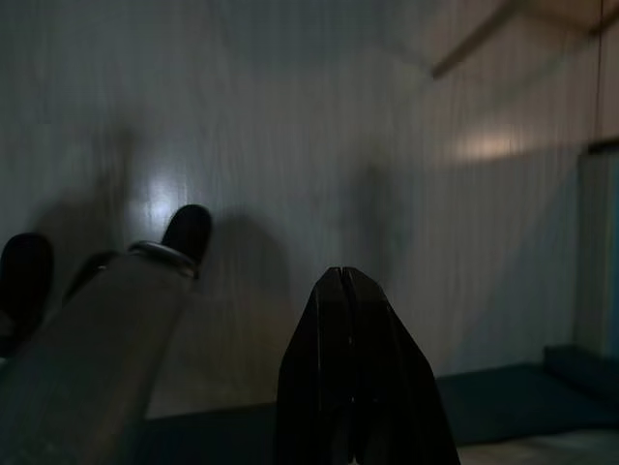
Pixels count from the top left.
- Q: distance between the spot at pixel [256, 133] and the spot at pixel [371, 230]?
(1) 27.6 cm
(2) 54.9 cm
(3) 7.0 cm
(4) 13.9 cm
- 1
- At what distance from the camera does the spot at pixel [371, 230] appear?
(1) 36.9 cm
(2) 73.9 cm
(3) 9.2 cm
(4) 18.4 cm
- 2
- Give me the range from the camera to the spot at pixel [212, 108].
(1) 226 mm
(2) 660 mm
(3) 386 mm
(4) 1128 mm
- 2
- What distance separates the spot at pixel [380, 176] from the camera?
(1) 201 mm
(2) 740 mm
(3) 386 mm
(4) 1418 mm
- 2
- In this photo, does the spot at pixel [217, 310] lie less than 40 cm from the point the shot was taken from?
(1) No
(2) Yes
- 1
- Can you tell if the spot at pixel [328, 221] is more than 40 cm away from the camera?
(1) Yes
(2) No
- 1
